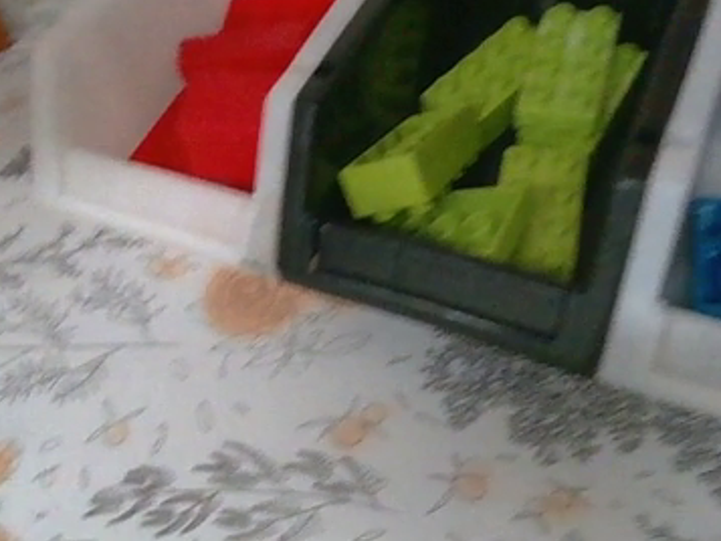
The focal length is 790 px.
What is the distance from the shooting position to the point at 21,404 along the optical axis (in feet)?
1.03

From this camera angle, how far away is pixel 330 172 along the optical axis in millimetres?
288

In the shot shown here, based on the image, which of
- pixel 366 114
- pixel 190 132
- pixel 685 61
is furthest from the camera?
pixel 190 132

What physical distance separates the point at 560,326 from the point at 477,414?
49 millimetres

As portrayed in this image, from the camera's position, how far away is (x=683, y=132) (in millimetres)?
233

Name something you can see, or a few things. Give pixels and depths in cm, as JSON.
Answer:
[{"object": "white tray", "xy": [124, 118], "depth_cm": 35.9}, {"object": "red bricks", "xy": [235, 97], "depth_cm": 33.7}]

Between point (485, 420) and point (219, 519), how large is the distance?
0.324 ft

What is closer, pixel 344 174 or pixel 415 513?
pixel 415 513

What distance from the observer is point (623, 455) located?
0.26 metres

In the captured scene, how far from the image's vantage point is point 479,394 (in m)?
0.28

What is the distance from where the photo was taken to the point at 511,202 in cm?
28.3

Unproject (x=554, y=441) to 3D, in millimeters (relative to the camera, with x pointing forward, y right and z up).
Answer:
(267, 66, -58)

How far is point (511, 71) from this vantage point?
13.43 inches

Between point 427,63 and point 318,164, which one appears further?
point 427,63

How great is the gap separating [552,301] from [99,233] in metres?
0.21

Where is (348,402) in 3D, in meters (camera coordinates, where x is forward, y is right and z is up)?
(0.290, -0.004, -0.049)

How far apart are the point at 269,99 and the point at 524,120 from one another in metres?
0.10

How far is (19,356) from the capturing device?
33.0 cm
